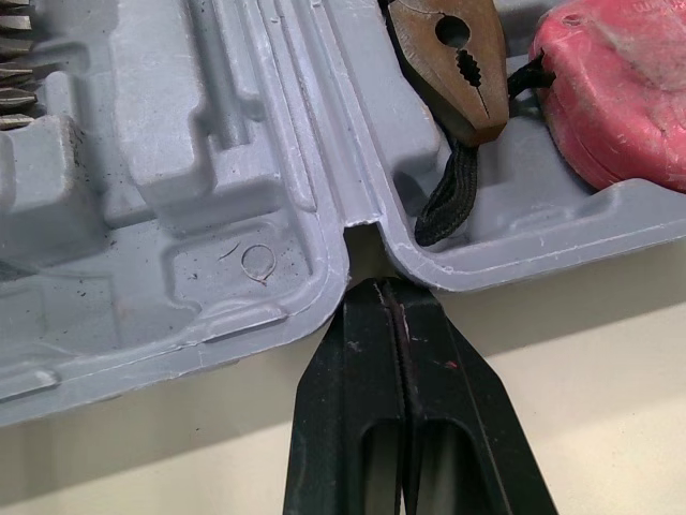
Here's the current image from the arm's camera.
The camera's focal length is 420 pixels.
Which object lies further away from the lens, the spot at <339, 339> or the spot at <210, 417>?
spot at <210, 417>
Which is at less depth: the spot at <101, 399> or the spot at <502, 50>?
spot at <101, 399>
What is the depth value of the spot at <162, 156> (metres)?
0.090
